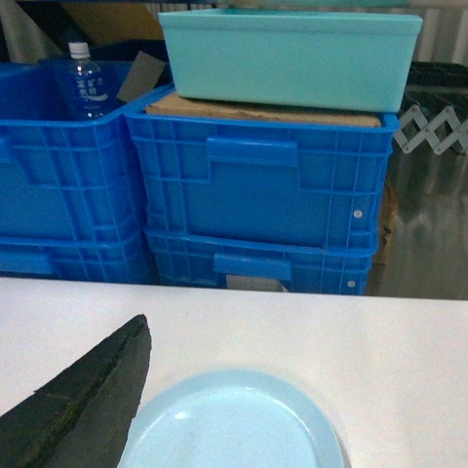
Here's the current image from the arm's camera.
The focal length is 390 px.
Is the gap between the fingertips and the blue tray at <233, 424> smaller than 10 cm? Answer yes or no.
No

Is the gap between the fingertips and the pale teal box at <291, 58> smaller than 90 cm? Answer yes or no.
Yes

